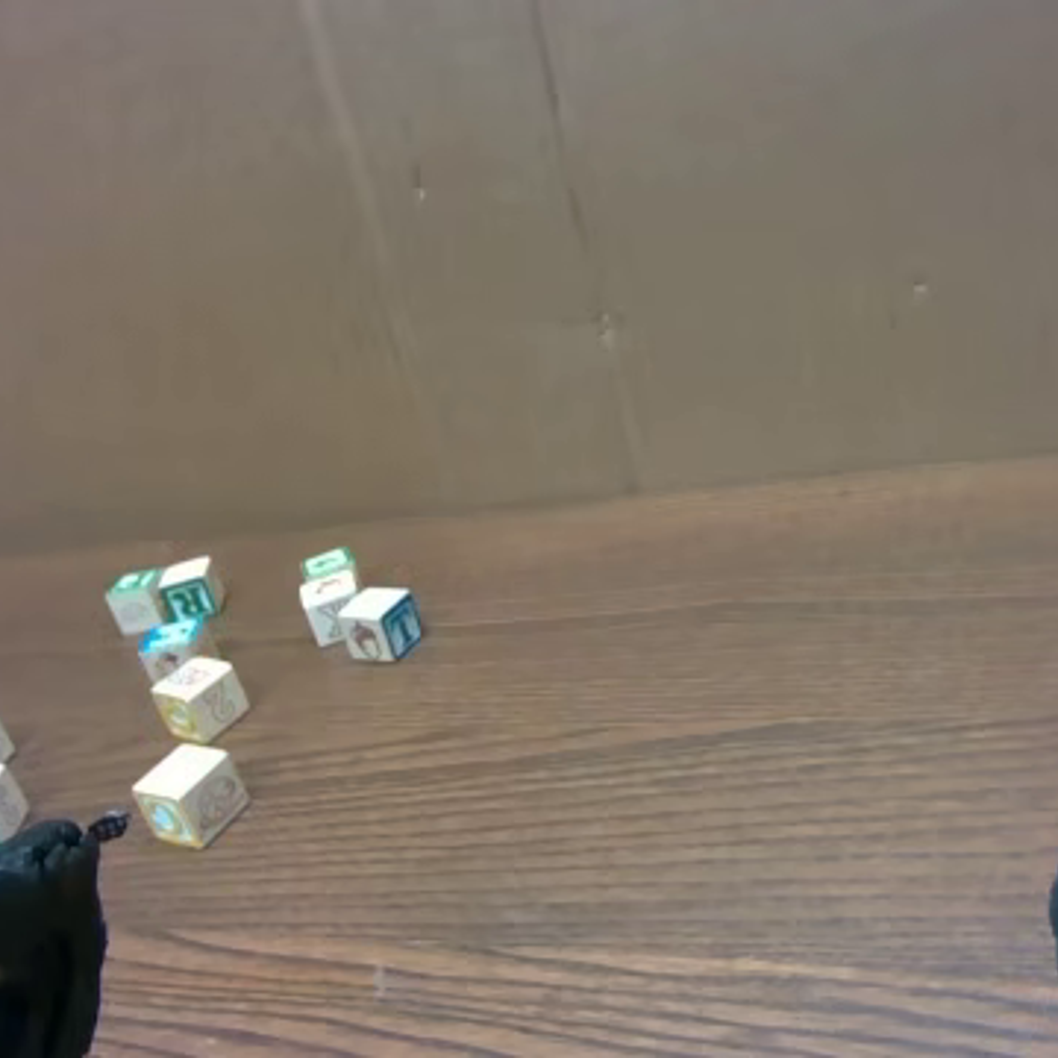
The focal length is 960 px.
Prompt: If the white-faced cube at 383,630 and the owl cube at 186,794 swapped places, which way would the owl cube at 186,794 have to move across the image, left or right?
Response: Right.

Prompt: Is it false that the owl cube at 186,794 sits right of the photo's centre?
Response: Yes.

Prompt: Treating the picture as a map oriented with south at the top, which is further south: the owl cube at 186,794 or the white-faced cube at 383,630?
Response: The white-faced cube.

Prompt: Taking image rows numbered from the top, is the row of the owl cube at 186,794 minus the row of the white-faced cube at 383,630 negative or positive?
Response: Positive.

